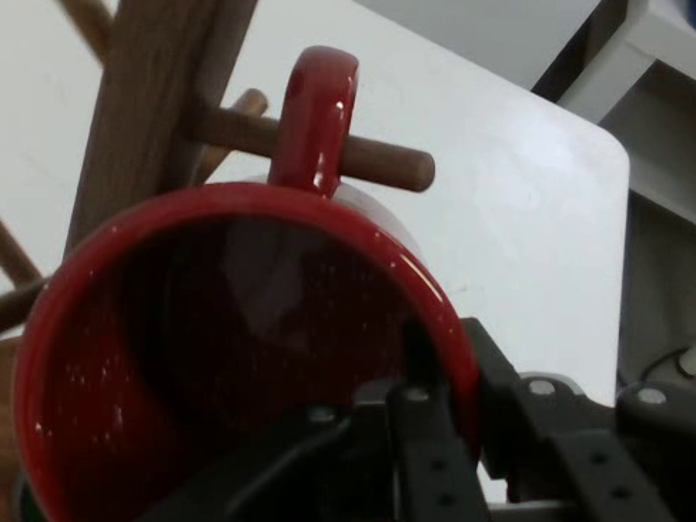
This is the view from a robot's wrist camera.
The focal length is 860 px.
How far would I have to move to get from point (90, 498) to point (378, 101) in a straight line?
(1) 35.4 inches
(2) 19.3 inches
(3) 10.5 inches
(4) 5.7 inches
(2)
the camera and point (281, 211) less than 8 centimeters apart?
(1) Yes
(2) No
(2)
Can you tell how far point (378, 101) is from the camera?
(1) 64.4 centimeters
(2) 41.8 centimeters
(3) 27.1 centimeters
(1)
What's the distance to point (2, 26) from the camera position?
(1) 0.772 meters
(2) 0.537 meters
(2)
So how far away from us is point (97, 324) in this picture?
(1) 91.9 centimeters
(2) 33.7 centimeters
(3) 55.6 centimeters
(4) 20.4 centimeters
(4)
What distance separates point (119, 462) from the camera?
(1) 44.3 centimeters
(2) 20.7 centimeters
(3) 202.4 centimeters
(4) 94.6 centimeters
(2)
